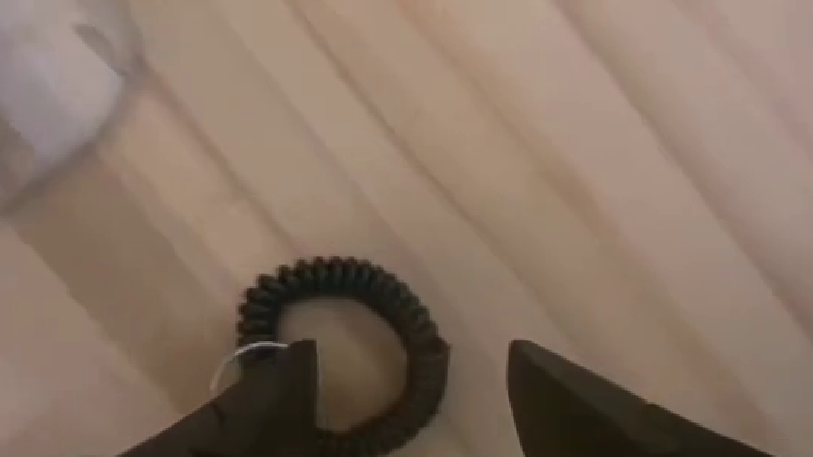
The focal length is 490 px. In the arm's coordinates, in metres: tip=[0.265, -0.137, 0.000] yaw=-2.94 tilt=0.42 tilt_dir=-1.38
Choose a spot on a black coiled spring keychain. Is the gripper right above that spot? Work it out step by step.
Black coiled spring keychain: pixel (343, 358)
Spot straight below the gripper: (410, 352)
Offset right in the image: about -0.018 m
Offset up in the image: about -0.001 m
Image right, in the arm's axes = (cos(yaw), sin(yaw)) = (cos(-2.94), sin(-2.94)) = (-0.980, -0.200)
Image up, in the arm's axes = (-sin(yaw), cos(yaw)) = (0.200, -0.980)
Move = offset right * image right + offset up * image up = -0.018 * (-0.980, -0.200) + (-0.001) * (0.200, -0.980) = (0.017, 0.005) m
Goal = tip + move = (0.265, -0.137) + (0.017, 0.005) = (0.282, -0.132) m
Distance to move = sqrt(0.017^2 + 0.005^2) = 0.018 m
Lined up (within 0.02 m)? 0.018 < 0.02, so yes
